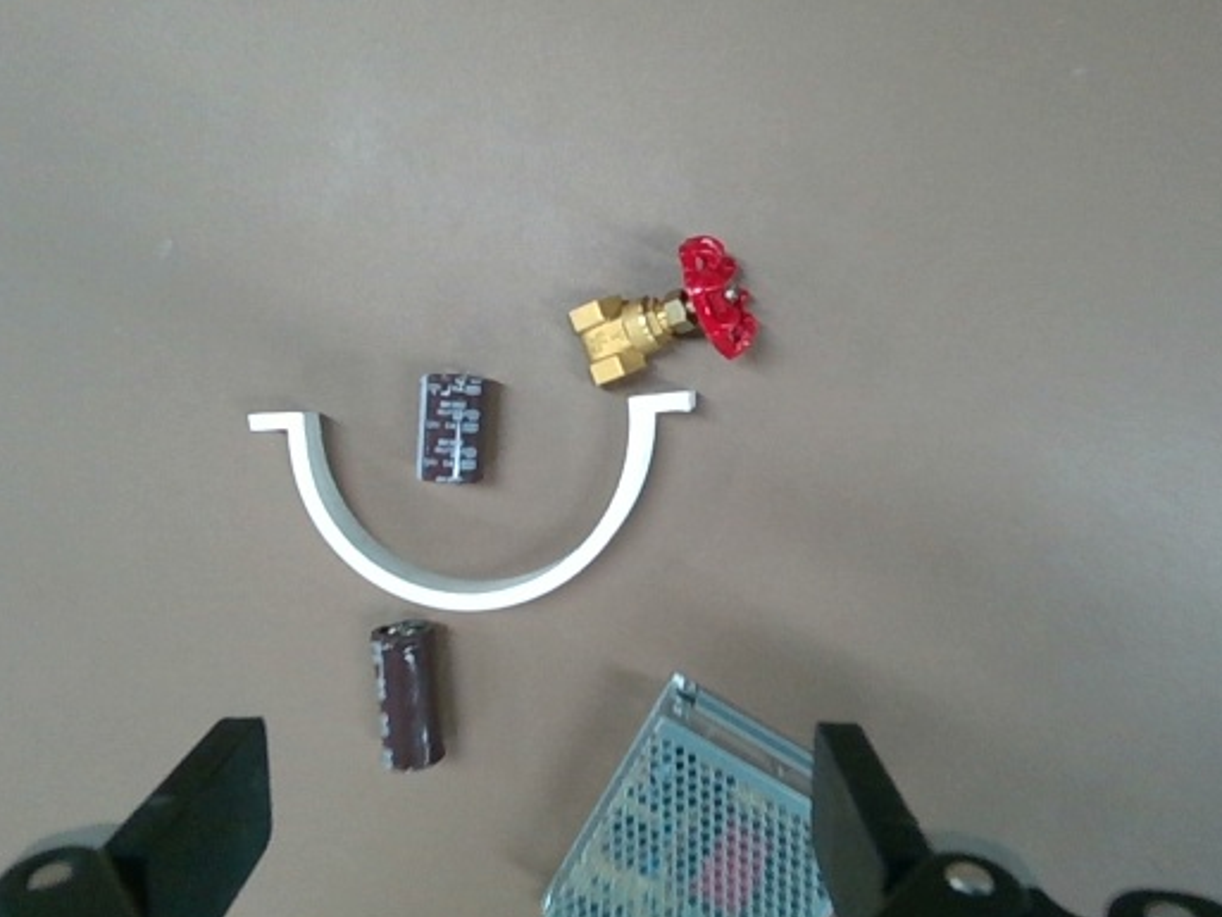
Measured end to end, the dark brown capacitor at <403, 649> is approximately 6.7 centimetres.
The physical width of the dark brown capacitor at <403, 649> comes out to 2.7 centimetres.
